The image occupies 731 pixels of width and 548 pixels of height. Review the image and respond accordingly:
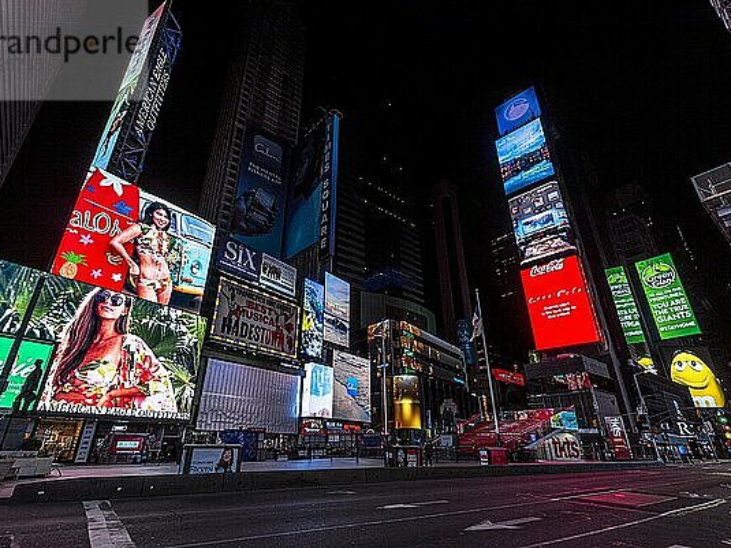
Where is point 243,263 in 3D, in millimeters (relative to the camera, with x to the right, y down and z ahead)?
(-12653, -1135, 36949)

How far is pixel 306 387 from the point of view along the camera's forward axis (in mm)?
39592

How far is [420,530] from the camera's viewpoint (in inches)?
227

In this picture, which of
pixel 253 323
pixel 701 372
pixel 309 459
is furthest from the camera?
pixel 701 372

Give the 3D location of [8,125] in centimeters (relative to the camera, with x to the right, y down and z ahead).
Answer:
(-3249, -1355, 3168)

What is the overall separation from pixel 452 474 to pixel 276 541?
15.5m

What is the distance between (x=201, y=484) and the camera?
11470 mm

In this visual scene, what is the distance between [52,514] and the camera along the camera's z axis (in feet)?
22.6

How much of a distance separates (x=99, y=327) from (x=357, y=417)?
30.4m

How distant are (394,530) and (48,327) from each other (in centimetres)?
2608

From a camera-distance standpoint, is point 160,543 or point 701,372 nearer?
point 160,543

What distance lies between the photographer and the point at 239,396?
110 feet

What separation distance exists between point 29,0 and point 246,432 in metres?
37.4

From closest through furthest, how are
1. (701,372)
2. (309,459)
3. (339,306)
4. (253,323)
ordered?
(309,459), (253,323), (339,306), (701,372)

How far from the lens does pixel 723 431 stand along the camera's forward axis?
7497cm

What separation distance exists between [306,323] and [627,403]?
46196 mm

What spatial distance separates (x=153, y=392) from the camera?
1013 inches

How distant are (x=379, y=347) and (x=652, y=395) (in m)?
43.8

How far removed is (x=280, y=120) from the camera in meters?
78.6

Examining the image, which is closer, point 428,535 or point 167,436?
point 428,535

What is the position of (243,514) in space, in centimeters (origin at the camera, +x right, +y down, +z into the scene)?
(-248, 487, 724)

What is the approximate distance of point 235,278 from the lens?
35.9 metres

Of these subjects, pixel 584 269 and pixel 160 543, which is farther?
pixel 584 269
